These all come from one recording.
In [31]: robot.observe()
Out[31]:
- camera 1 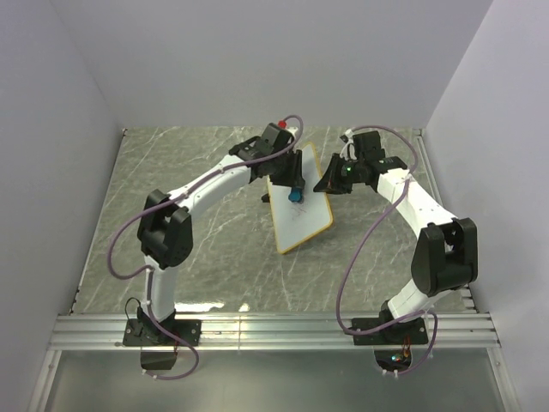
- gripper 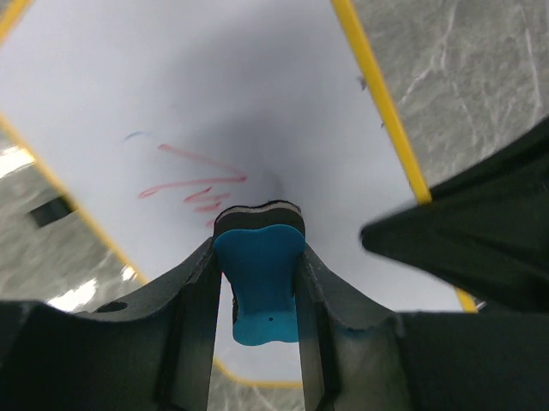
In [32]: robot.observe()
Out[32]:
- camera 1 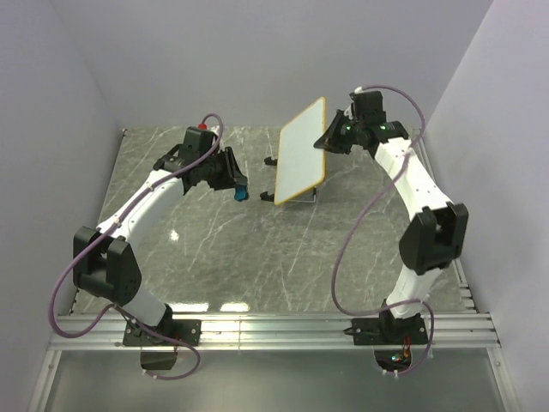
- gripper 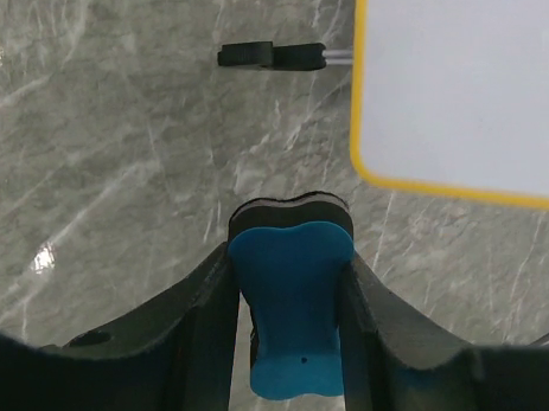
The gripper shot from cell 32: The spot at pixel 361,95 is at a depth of 0.251 m.
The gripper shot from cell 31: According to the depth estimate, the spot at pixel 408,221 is 0.144 m from the camera.
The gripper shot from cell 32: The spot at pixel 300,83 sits 0.333 m from the camera.
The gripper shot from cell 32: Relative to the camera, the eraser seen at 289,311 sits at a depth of 0.140 m.
